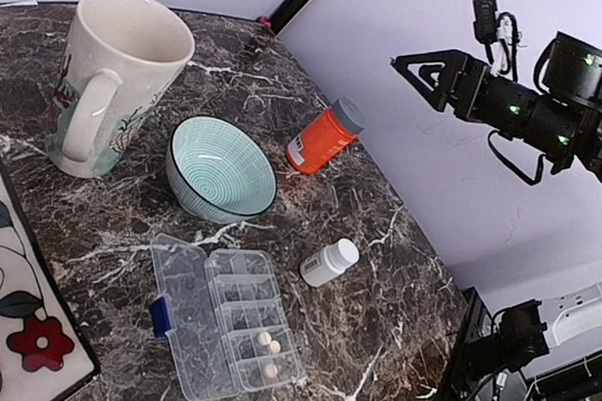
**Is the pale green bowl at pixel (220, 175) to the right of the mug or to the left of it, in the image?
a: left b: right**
b

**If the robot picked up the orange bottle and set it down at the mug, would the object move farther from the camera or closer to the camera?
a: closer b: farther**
a

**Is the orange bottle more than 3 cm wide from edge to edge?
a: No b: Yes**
b

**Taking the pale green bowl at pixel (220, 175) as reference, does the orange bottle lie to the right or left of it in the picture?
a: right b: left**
a

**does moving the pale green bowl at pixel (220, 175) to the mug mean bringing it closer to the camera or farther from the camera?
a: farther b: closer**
b

